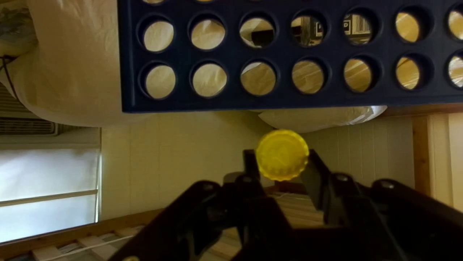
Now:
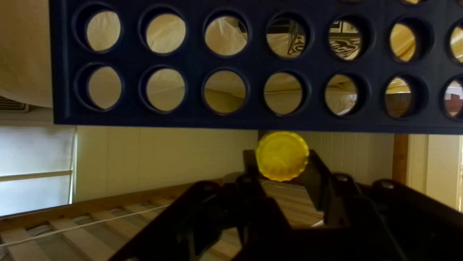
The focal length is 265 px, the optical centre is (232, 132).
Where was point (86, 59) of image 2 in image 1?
[147, 59]
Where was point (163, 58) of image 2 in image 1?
[207, 54]
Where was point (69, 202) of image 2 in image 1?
[95, 220]
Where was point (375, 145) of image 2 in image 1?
[394, 150]
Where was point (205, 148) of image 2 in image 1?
[222, 163]
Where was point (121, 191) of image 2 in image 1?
[143, 208]
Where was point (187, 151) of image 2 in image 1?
[205, 167]
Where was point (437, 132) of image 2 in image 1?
[446, 100]
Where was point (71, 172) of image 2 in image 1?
[96, 191]
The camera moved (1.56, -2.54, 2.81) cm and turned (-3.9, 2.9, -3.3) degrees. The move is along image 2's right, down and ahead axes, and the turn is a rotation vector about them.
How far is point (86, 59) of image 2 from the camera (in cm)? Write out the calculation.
Same point in image 1: (147, 59)
Lens distortion: small
Corrected for the turn = (147, 59) rotated by (3.9, -2.9, 3.3) degrees = (135, 32)
Disparity in x = 135 - 86 = 49 px
Pixels from centre = 135 - 232 = -97 px
Depth = (focal length · move right - pixels from centre · move ahead) / disparity = (265 · 1.56 - (-97) · 2.81) / 49 = (413.4 - (-272.57)) / 49 = 685.97 / 49 = 14.0 cm
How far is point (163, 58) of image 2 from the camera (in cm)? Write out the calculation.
Same point in image 1: (207, 54)
Lens distortion: small
Corrected for the turn = (207, 54) rotated by (3.9, -2.9, 3.3) degrees = (198, 32)
Disparity in x = 198 - 163 = 35 px
Pixels from centre = 198 - 232 = -34 px
Depth = (focal length · move right - pixels from centre · move ahead) / disparity = (265 · 1.56 - (-34) · 2.81) / 35 = (413.4 - (-95.54)) / 35 = 508.94 / 35 = 14.5 cm
